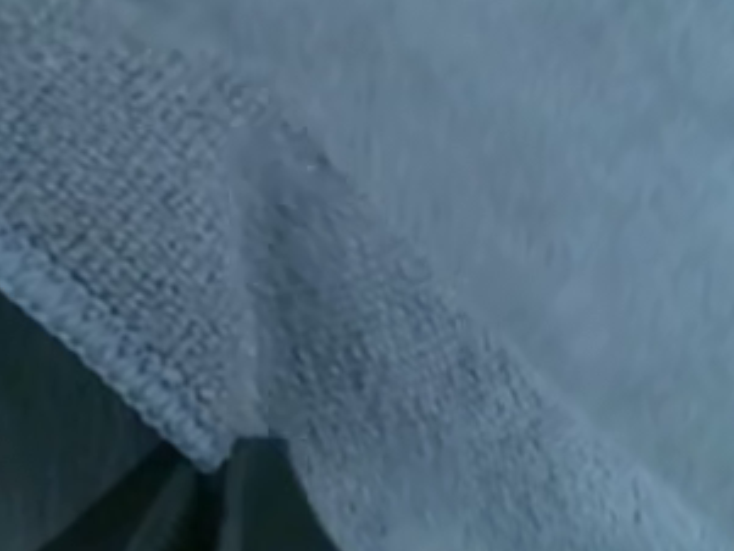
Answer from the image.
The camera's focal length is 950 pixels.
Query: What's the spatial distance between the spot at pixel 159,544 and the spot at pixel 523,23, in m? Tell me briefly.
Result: The distance is about 0.141 m.
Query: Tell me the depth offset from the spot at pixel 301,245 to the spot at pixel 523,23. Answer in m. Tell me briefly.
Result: It's 0.064 m deeper.
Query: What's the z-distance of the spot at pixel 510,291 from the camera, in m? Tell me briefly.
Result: Around 0.181 m.
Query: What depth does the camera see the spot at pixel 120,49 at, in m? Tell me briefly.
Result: 0.123 m from the camera.
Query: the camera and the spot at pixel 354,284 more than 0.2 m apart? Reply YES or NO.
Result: NO
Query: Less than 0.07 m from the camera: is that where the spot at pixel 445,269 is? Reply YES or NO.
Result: NO
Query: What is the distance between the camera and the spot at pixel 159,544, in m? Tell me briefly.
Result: 0.094 m from the camera.
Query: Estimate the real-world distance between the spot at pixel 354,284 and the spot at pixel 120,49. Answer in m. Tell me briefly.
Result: About 0.046 m.
